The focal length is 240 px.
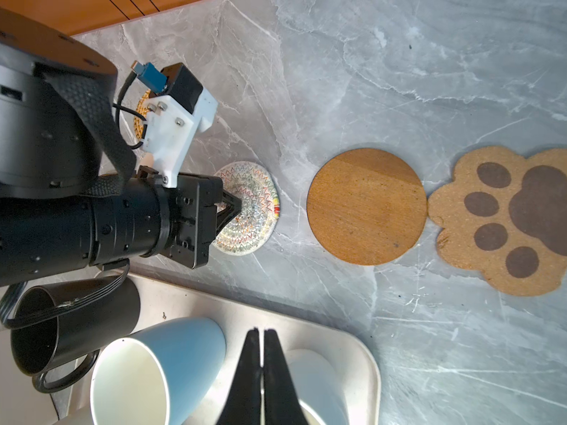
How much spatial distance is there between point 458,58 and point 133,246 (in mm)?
331

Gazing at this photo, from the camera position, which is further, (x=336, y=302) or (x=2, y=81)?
(x=336, y=302)

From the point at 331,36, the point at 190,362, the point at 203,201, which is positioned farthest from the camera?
the point at 331,36

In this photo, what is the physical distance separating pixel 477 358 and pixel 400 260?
9.0 centimetres

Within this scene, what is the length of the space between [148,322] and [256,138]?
266 mm

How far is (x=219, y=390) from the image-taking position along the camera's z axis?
27.1cm

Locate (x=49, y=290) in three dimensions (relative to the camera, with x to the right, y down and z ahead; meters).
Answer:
(-0.244, 0.077, 0.232)

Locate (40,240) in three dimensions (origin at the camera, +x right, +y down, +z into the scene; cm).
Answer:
(-12.6, 1.4, 11.4)

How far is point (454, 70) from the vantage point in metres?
0.24

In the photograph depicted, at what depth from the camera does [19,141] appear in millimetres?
85

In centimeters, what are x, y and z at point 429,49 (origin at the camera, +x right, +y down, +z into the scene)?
(14.8, -15.7, 25.2)

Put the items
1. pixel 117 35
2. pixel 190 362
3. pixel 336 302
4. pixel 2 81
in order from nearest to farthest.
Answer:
pixel 2 81, pixel 190 362, pixel 336 302, pixel 117 35

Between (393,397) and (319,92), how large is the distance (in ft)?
0.97

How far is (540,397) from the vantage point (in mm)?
204

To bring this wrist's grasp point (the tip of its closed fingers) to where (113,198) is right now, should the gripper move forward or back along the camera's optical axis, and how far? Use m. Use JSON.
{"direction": "forward", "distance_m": 0.052}

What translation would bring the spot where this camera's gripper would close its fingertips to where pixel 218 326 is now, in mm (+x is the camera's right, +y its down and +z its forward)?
(-68, 76, 180)

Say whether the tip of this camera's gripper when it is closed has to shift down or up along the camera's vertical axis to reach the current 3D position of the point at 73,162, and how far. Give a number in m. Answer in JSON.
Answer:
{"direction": "up", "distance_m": 0.069}

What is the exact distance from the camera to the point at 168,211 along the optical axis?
0.18m

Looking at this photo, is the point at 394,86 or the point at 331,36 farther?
the point at 331,36

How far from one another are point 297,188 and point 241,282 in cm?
12.1

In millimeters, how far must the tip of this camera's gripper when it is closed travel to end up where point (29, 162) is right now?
117

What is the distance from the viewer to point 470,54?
0.791 feet

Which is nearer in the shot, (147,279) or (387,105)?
(387,105)

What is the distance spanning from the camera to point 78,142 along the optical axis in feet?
0.32

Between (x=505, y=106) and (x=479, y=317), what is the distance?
0.18 metres

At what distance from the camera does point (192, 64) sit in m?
0.34

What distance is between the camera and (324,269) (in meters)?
0.26
